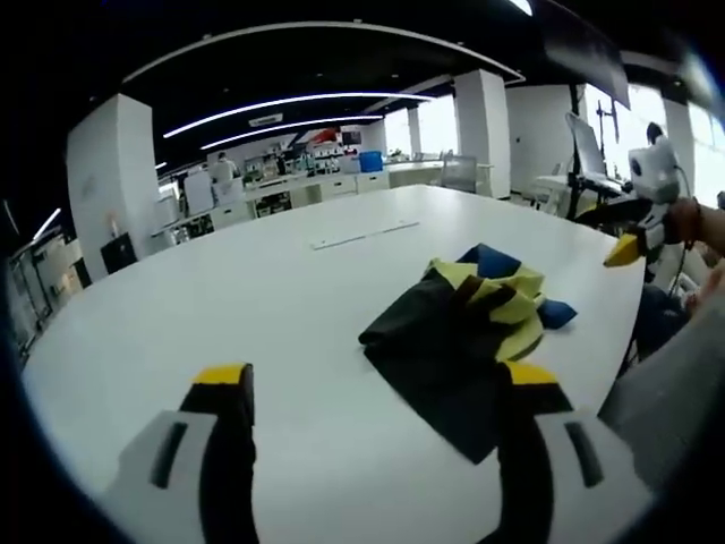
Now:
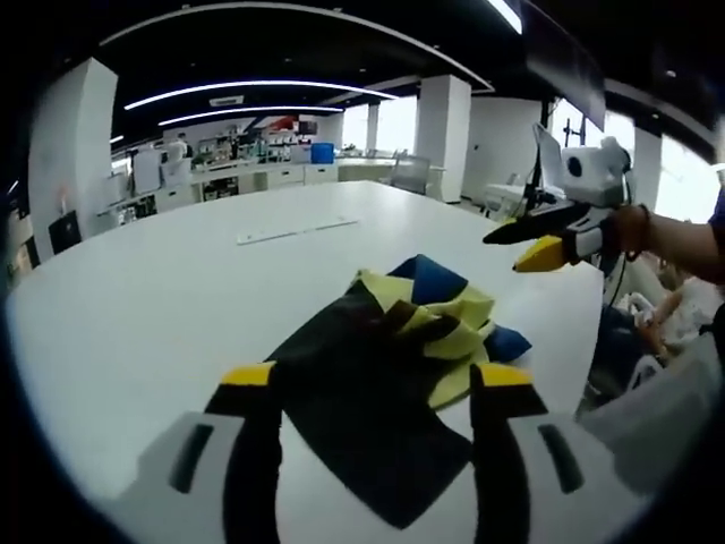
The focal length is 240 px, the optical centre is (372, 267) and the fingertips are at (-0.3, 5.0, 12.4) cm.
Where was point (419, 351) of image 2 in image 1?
[486, 317]
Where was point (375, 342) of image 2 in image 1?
[450, 313]
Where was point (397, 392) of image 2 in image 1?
[470, 351]
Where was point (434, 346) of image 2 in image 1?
[497, 312]
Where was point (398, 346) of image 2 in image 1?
[469, 314]
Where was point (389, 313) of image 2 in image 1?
[459, 289]
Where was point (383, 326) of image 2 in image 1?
[456, 298]
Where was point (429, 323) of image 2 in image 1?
[493, 293]
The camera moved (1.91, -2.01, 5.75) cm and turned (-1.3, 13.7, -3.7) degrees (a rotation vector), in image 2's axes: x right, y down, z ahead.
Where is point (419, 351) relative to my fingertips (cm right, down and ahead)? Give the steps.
Same point in image 1: (486, 317)
Lens distortion: small
Without the rotation = (486, 317) rotated by (1.3, -13.7, 3.7) degrees = (419, 313)
Shift in y = 313 - 351 = -38 px
Pixels from centre = 313 - 267 = 46 px
Depth = (focal length · move down - pixels from centre · move ahead) / shift = (240 · (-2.01) - 46 · 5.75) / (-38) = (-482.4 - 264.5) / (-38) = -746.9 / (-38) = 19.7 cm
Right of the camera ≈ 4.1 cm
Down from the camera ≈ 7.3 cm
Offset = (right, down, depth) - fingertips = (4.1, 7.3, 19.7) - (-0.3, 5.0, 12.4) = (4.4, 2.3, 7.3) cm
Between the fingers? no
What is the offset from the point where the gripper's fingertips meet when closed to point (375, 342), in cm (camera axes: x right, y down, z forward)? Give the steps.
Same point in image 1: (450, 313)
Lens distortion: small
Without the rotation = (450, 313) rotated by (1.3, -13.7, 3.7) degrees = (387, 308)
Shift in y = 308 - 342 = -34 px
Pixels from centre = 308 - 267 = 41 px
Depth = (focal length · move down - pixels from centre · move ahead) / shift = (240 · (-2.01) - 41 · 5.75) / (-34) = (-482.4 - 235.75) / (-34) = -718.15 / (-34) = 21.1 cm
Right of the camera ≈ 0.2 cm
Down from the camera ≈ 6.9 cm
Offset = (right, down, depth) - fingertips = (0.2, 6.9, 21.1) - (-0.3, 5.0, 12.4) = (0.5, 1.9, 8.7) cm
Between the fingers? no
